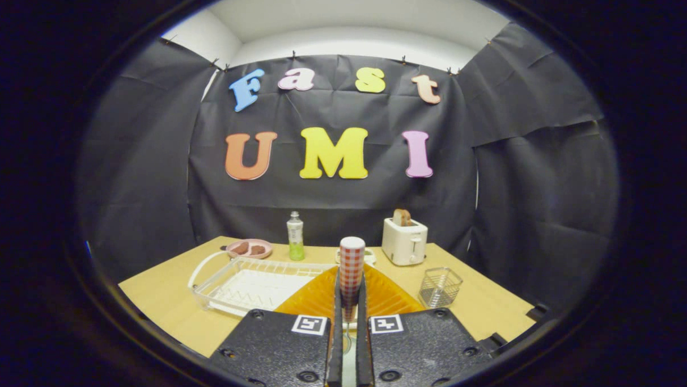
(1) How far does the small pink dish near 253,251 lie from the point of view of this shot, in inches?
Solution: Approximately 25.9 inches.
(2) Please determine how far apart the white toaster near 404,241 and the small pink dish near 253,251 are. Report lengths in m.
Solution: Approximately 0.594 metres.
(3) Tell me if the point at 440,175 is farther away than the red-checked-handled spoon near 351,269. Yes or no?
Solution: Yes.
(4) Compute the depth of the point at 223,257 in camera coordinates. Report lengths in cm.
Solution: Approximately 56.7 centimetres.
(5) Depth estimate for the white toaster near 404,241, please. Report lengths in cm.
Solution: Approximately 58.3 centimetres.
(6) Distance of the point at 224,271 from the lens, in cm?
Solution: Approximately 37.5 centimetres.
